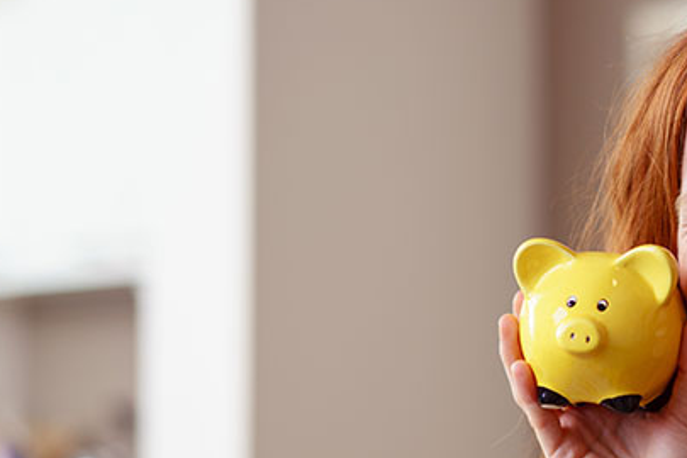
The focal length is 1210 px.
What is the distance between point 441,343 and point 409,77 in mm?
629

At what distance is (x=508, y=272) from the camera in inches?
118

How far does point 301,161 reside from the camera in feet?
8.50

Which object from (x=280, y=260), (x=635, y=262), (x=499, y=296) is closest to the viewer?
(x=635, y=262)

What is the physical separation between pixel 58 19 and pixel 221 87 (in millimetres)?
968

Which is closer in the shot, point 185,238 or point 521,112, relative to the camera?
point 185,238

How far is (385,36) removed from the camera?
9.19 ft

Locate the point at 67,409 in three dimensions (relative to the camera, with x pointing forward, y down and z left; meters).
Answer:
(4.01, 0.59, 0.89)

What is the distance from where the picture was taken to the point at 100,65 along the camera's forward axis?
3.20m

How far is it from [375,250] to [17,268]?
1.22 m

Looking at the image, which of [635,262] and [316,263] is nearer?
[635,262]

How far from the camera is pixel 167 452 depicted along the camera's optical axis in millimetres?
2640

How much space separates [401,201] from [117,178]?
0.81 meters

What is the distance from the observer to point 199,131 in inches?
104

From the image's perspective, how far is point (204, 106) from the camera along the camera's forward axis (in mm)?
2635

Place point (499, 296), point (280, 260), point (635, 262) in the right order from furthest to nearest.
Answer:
point (499, 296) > point (280, 260) > point (635, 262)

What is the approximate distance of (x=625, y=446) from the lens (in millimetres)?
1031

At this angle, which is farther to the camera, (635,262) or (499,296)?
(499,296)

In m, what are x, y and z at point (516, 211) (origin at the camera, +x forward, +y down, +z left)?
(3.10, -0.05, -0.44)

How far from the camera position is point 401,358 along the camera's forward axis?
9.00ft

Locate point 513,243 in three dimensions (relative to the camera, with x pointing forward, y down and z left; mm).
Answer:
(3107, 37, -437)

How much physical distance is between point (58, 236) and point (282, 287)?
1026 mm

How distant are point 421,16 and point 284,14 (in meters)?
0.43
